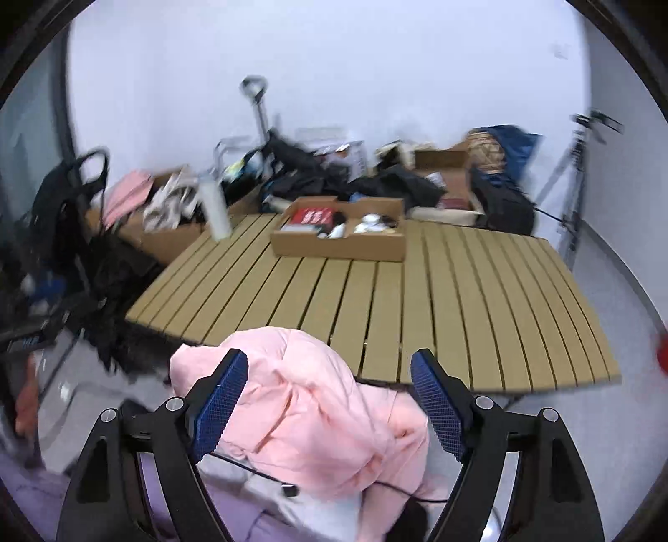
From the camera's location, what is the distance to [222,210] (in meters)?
0.678

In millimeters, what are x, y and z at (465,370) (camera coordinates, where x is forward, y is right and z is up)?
(343, 211, -136)

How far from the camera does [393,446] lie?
10.06 inches

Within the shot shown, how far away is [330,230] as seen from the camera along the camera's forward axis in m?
0.663

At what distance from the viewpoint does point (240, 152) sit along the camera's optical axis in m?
1.180

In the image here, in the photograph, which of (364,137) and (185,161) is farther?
(185,161)

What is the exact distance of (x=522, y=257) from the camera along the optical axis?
0.545 metres

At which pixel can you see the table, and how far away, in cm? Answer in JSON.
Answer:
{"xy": [459, 300], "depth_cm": 45.9}

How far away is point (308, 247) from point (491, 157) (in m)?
0.899

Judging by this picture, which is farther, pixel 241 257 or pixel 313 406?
pixel 241 257

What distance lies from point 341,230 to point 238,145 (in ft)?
3.033

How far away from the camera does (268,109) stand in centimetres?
102.4

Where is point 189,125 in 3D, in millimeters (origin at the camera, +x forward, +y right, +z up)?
(1100, -803, 899)

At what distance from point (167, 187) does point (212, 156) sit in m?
0.423

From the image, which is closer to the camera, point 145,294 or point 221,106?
point 145,294

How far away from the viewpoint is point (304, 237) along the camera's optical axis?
56.1 cm

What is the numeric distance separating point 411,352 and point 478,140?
38.81 inches

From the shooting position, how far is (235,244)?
2.266 ft
